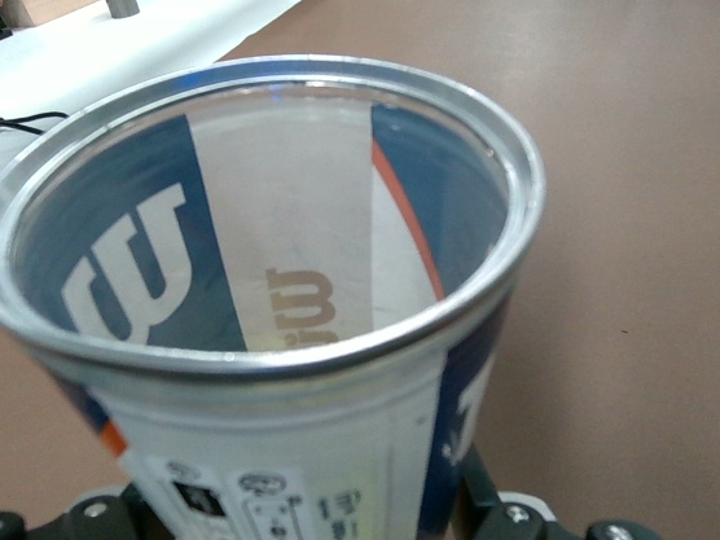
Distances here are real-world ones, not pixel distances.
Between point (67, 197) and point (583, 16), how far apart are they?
0.86 meters

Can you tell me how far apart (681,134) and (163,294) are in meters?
0.52

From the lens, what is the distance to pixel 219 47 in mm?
917

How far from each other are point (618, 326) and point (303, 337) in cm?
23.1

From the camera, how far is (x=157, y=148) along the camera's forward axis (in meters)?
0.13

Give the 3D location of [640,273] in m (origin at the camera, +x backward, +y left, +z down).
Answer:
(-0.349, -0.195, 0.003)

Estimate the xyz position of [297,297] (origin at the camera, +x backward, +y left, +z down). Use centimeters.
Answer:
(-16.9, 2.1, 0.9)

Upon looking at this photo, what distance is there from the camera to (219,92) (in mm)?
135

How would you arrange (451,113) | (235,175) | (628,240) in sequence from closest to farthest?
(451,113), (235,175), (628,240)

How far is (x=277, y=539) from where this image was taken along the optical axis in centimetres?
9.3

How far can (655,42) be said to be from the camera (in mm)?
669

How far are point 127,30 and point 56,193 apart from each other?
1.19 m

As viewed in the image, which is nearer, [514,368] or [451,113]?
[451,113]

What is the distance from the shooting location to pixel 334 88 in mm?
137

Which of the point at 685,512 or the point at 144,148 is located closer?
the point at 144,148

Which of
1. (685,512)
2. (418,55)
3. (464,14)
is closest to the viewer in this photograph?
(685,512)

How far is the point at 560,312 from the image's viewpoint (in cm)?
33.0

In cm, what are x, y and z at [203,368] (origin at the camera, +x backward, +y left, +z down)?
(-6.4, 2.0, 1.3)

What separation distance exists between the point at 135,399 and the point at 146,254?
0.07 m

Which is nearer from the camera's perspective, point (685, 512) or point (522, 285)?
point (685, 512)

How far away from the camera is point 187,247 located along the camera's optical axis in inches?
5.71

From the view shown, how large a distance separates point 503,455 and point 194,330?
182 mm

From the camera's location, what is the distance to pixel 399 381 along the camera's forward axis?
74mm
